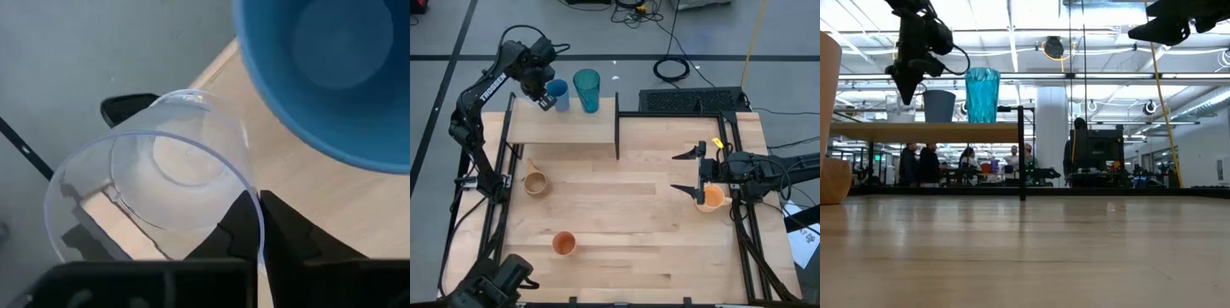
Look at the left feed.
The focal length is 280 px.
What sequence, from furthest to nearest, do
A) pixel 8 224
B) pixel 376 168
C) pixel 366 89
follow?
1. pixel 8 224
2. pixel 366 89
3. pixel 376 168

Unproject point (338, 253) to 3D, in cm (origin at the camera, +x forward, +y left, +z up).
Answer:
(5.7, -2.9, -2.2)

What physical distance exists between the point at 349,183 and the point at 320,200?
0.021 metres

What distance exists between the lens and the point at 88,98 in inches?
50.15

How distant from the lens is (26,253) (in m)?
1.716

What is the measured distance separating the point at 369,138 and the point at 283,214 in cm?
3.4

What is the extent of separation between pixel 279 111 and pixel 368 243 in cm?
15.1

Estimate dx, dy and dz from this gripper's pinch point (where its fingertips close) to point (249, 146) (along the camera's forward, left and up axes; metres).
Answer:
(0.062, -0.007, 0.024)

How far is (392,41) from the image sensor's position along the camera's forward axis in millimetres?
134

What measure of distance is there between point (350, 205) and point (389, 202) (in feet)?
0.072

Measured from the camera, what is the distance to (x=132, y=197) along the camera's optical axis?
0.470 ft

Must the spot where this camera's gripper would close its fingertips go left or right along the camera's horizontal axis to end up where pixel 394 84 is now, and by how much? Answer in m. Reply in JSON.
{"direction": "right", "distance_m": 0.063}

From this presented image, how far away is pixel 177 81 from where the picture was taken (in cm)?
113.0

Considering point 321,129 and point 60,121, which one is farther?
point 60,121

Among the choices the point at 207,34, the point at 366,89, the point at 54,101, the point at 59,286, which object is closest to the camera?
the point at 59,286

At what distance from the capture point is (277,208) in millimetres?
85

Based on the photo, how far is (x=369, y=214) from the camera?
161 millimetres

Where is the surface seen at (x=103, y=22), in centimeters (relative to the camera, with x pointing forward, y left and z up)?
(115.6, 40.3, 52.8)

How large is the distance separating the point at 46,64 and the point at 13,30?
200 mm

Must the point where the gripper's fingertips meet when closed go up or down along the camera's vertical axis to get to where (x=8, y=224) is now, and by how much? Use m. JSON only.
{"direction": "down", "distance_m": 0.382}

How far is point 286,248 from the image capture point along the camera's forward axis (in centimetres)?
6.6

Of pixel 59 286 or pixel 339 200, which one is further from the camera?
pixel 339 200

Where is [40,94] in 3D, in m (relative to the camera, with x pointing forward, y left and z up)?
(1.345, 0.750, 0.273)

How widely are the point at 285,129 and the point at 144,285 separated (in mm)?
141

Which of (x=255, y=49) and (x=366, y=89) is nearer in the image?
(x=255, y=49)

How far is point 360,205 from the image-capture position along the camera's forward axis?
0.161m

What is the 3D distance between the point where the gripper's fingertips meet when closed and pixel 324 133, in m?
0.047
